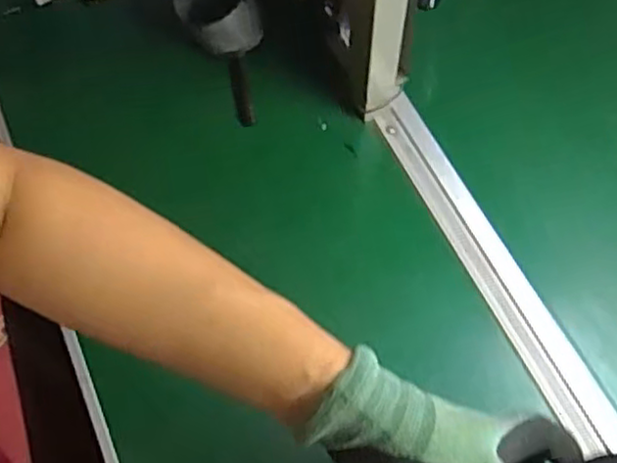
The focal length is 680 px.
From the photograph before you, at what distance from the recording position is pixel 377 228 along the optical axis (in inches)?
25.00

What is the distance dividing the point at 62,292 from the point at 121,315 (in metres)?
0.033

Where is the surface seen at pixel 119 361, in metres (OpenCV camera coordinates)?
(-0.153, 0.105, 0.568)

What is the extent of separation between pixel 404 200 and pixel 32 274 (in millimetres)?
367

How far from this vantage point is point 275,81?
0.679 metres

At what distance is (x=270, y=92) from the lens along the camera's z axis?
0.676 meters

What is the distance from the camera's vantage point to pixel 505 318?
1.922 ft

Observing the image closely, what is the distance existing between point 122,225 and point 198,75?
35.2cm

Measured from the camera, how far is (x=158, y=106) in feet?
2.191

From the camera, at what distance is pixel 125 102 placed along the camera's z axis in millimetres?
667

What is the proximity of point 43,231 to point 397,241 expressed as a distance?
35.5 centimetres

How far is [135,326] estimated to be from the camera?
1.148ft

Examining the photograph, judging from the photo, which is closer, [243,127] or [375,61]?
[375,61]

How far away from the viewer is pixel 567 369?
55.7 cm

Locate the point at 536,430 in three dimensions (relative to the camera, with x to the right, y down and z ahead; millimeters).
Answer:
(130, 113, 394)

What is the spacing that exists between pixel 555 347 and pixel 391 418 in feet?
0.938

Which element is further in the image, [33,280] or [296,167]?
[296,167]

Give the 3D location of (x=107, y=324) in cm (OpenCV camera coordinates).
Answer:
(-10.2, 4.7, 35.4)

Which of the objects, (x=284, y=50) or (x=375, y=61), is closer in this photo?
(x=375, y=61)

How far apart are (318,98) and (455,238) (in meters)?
0.197

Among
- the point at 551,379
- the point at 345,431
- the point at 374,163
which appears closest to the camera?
the point at 345,431

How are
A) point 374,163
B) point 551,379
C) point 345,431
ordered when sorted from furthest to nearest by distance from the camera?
point 374,163 → point 551,379 → point 345,431

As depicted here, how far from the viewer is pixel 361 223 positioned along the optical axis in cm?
63.9
